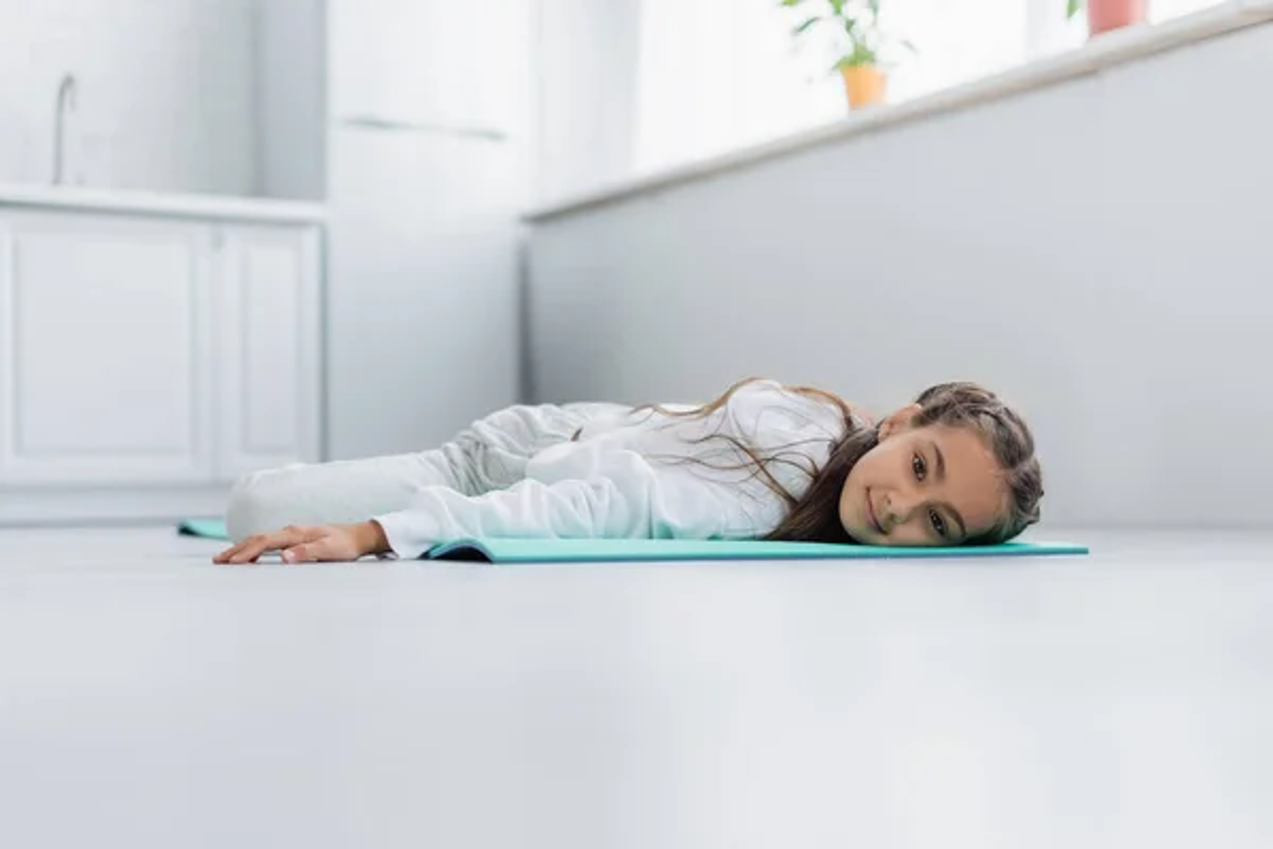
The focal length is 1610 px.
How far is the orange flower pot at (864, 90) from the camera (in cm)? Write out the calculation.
Endpoints: (864, 64), (864, 108)
True size ≈ 10.0 cm
Apparent size = 108 − 64 = 44 px
Depth = focal length × true size / apparent size = 1610 × 10.0 / 44 = 365.9 cm
